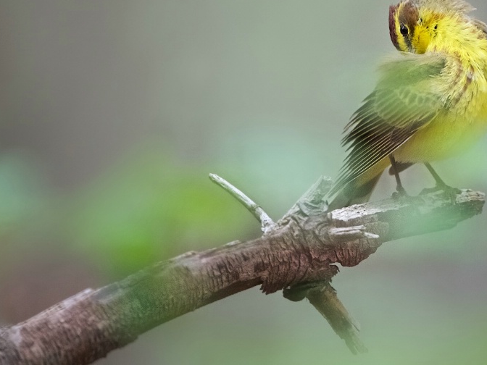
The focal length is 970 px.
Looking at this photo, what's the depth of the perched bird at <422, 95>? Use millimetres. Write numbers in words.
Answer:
three hundred seventy-eight millimetres
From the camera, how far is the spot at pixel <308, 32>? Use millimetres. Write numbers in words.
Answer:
four hundred millimetres
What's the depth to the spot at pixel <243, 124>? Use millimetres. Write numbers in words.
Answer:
three hundred ninety-four millimetres
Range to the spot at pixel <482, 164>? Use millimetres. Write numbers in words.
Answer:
three hundred seventy-four millimetres
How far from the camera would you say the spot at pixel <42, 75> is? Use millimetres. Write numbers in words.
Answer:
three hundred eighty-seven millimetres
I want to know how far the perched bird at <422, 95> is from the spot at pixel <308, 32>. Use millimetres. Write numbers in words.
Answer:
fifty-seven millimetres
